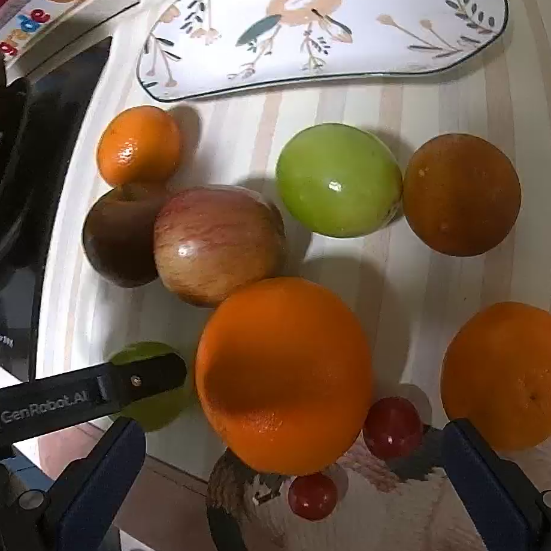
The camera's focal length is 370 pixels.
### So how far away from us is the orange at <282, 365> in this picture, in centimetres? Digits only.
13.5

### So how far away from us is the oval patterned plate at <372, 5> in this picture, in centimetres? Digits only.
18.1

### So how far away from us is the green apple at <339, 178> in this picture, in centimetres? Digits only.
14.4

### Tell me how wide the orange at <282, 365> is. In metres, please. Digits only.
0.074

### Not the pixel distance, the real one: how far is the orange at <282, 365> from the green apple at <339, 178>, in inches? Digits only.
3.1

